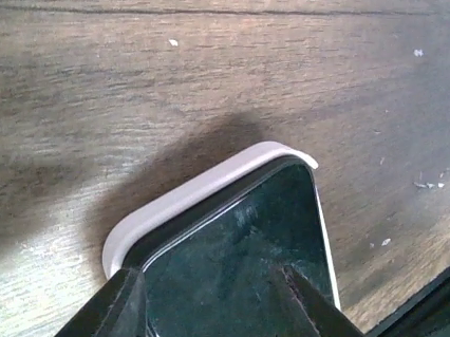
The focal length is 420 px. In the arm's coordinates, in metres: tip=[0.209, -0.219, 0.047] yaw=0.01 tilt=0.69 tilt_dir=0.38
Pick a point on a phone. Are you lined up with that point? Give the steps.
Phone: pixel (243, 243)
Spot straight below the gripper: (159, 257)
Gap right in the picture ≈ 0.029 m
Gap up in the picture ≈ -0.004 m
Picture right, in the arm's axes = (cos(yaw), sin(yaw)) = (cos(0.01), sin(0.01)) = (1.000, 0.010)
Picture up, in the arm's axes = (-sin(yaw), cos(yaw)) = (-0.010, 1.000)
Move = gap right · picture right + gap up · picture up = 0.029 · (1.000, 0.010) + (-0.004) · (-0.010, 1.000) = (0.029, -0.004) m
Target = tip + move = (0.209, -0.219) + (0.029, -0.004) = (0.238, -0.223) m
Distance to move = √(0.029² + (-0.004)²) = 0.029 m
Lined up (within 0.02 m)? 0.029 ≥ 0.02, so no
